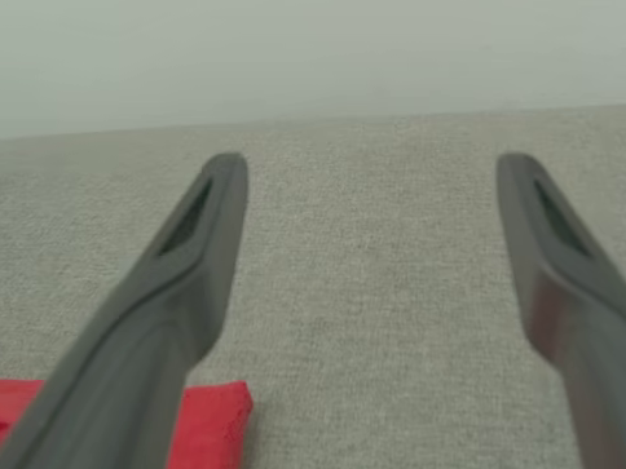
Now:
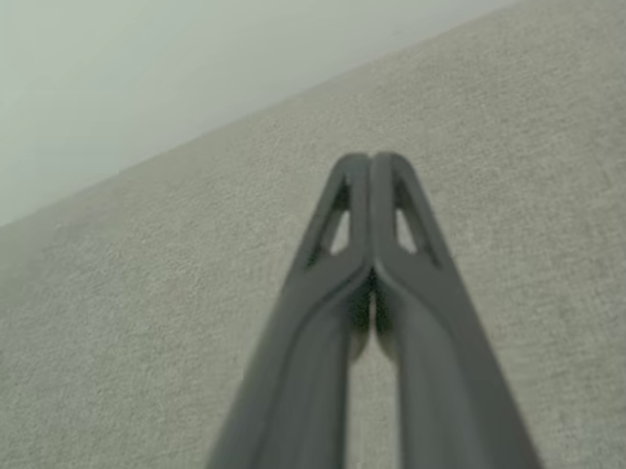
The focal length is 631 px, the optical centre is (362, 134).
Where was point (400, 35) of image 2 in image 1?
[385, 95]
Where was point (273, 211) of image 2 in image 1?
hidden
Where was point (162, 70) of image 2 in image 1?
[140, 45]
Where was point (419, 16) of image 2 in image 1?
[410, 84]
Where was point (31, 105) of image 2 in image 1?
out of view
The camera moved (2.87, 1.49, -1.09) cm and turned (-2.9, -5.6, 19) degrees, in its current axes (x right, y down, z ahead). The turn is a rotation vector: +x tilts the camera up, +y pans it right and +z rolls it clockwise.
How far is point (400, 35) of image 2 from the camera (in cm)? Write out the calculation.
In image 1: (385, 95)
Lens distortion: small
With the camera's turn undone = (385, 95) rotated by (2.9, 5.6, -19) degrees = (427, 47)
Shift in x = 427 − 400 = 27 px
Pixels from centre = 427 − 362 = 65 px
Depth = (focal length × move right − pixels from centre × move ahead) ÷ shift = (631 × 2.87 − 65 × (-1.09)) ÷ 27 = (1810.97 − (-70.85)) ÷ 27 = 1881.82 ÷ 27 = 69.7 cm
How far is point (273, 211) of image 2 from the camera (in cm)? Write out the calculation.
In image 1: hidden, so can't triangulate
Depth by eye ≈ 35.9 cm
